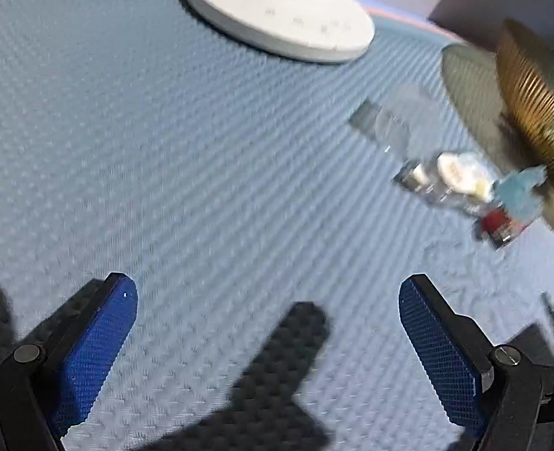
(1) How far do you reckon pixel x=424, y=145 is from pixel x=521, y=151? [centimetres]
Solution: Straight line: 14.5 cm.
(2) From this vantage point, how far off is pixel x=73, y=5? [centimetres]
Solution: It's about 17.4 cm away.
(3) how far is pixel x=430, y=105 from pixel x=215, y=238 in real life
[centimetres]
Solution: Around 20.6 cm.
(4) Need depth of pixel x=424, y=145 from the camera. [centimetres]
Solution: It's roughly 22.7 cm from the lens.
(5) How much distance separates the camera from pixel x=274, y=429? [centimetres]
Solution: Its depth is about 11.6 cm.
